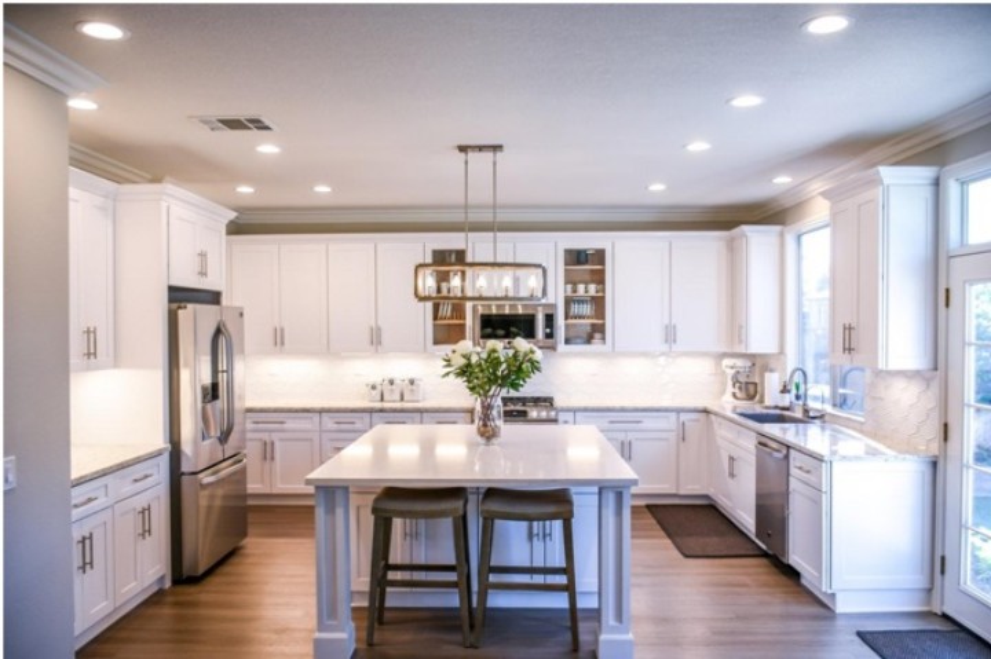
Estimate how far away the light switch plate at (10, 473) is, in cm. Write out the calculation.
Edges: (10, 455), (9, 490)
True size ≈ 12.6 cm
Size in the image = √((10 − 9)² + (490 − 455)²) = 35 px
Focal length ≈ 650 px
Distance from the camera = focal length × true size / size in the image = 650 × 12.6 / 35 = 234.0 cm
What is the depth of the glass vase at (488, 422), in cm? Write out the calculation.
Edges: (490, 396), (489, 443)
True size ≈ 26.7 cm
Size in the image = √((490 − 489)² + (443 − 396)²) = 47 px
Distance from the camera = focal length × true size / size in the image = 650 × 26.7 / 47 = 369.3 cm
